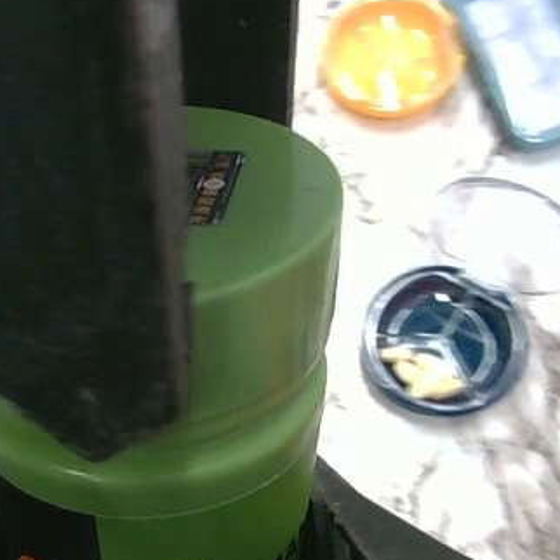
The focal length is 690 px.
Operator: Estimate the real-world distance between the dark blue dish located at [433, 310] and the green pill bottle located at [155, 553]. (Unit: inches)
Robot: 11.1 in
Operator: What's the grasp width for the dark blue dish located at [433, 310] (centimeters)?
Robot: 7.5 cm
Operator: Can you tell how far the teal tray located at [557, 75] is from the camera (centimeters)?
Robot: 35.6 cm
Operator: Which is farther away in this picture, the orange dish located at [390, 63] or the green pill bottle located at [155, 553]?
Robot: The orange dish
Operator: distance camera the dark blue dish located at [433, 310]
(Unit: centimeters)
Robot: 33.2 cm
